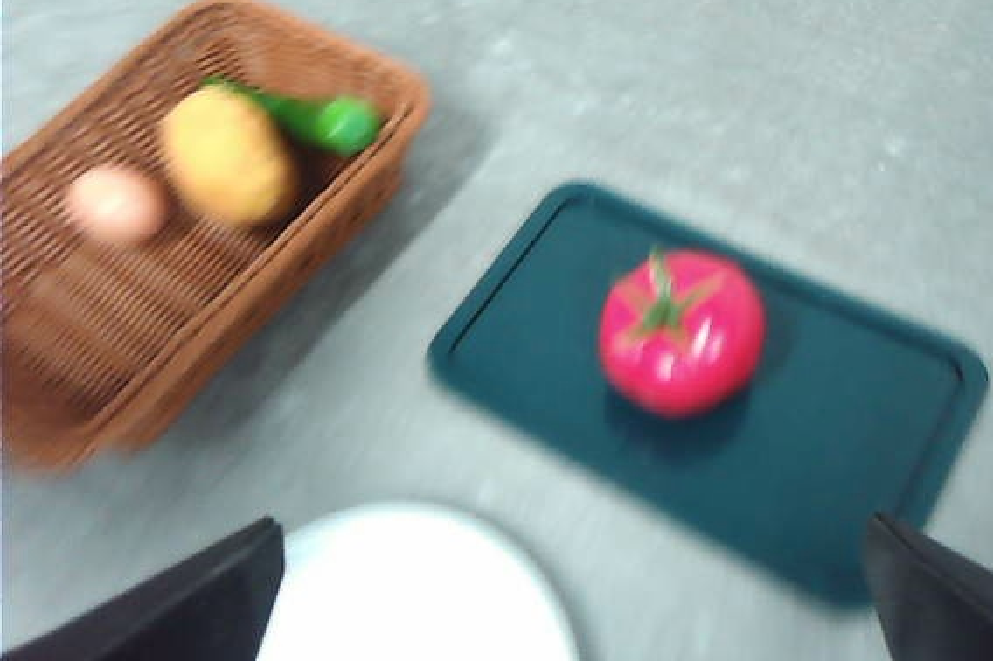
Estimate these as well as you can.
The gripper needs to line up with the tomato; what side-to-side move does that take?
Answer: Right: 4.9 centimetres
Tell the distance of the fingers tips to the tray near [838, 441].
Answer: Approx. 30.3 centimetres
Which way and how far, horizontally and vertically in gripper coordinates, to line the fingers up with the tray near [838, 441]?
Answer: Right: 13.2 centimetres; down: 11.3 centimetres
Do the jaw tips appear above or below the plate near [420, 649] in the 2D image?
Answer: Above
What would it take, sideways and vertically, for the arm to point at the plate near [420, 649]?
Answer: Left: 7.2 centimetres; down: 19.0 centimetres
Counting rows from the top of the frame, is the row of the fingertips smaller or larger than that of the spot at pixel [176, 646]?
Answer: Smaller
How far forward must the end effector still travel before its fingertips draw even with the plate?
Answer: Approx. 18.8 centimetres
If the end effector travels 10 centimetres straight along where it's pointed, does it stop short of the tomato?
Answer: Yep
